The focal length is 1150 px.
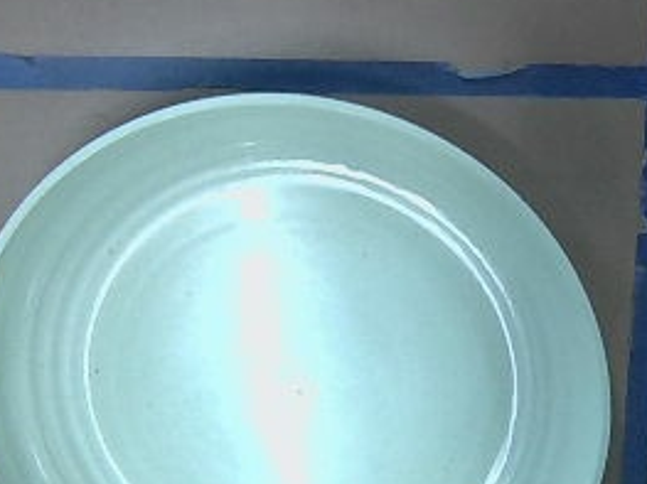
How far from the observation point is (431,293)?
0.356 metres

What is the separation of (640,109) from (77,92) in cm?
16.7

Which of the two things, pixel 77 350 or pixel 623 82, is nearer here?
pixel 623 82

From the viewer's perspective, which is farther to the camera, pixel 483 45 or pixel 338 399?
pixel 338 399

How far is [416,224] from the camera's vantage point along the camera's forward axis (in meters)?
0.349

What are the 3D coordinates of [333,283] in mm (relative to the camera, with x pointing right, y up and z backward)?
(3, -13, -360)

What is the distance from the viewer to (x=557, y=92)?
340 millimetres

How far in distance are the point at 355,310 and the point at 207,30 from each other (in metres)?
0.093

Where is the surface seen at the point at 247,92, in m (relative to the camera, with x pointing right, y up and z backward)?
(-0.022, 0.044, -0.353)

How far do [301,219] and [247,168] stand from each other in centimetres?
2.2

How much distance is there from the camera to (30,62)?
1.179ft

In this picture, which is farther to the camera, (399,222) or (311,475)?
(311,475)

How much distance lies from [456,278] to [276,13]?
0.307ft

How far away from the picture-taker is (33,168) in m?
0.368

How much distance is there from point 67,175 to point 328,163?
0.240 feet

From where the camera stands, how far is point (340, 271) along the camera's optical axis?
14.11 inches

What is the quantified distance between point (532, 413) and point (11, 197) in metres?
0.174

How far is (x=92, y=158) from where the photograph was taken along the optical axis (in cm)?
34.1

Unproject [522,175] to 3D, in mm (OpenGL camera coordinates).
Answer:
(60, 20, -348)

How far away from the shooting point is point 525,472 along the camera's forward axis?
36.2 centimetres

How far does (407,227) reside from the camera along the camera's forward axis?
350mm
